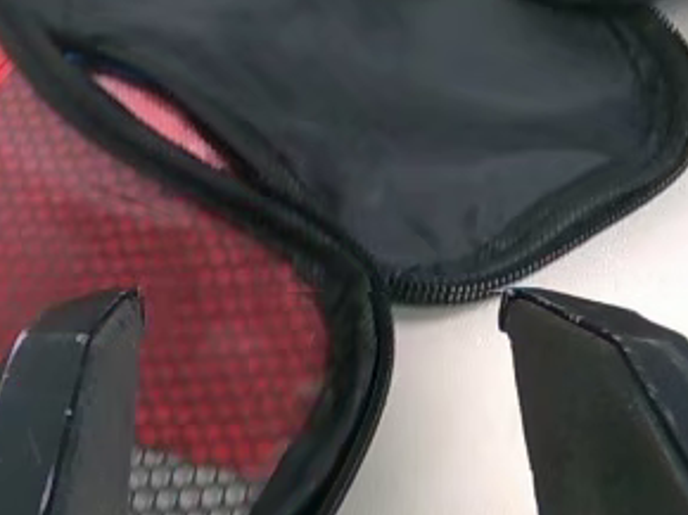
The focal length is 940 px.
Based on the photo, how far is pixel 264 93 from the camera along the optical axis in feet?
0.695

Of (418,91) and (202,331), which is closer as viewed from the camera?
(202,331)

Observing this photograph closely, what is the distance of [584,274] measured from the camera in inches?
7.82

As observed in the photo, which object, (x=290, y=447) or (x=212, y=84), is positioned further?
(x=212, y=84)

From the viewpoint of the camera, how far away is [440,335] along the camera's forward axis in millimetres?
190

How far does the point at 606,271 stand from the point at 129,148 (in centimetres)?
10.2

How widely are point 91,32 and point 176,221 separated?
0.061 meters

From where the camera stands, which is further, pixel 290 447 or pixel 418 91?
pixel 418 91

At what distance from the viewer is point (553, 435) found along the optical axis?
97 mm

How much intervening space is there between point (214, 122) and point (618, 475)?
0.137 meters

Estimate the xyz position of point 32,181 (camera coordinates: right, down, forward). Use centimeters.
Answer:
(-6.4, -1.6, 18.7)

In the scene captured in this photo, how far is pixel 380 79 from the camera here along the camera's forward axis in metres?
0.221

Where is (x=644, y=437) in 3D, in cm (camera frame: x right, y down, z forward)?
(2.4, 1.4, 7.7)

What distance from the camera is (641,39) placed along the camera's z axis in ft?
0.766

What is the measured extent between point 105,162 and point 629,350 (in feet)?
0.436

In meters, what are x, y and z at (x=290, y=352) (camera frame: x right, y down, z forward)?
(-0.010, 0.018, 0.174)

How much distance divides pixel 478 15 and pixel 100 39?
0.309 feet

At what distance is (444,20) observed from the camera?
0.236 m

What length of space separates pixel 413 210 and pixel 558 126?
0.146 ft

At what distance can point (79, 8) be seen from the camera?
224 millimetres

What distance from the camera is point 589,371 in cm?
8.8
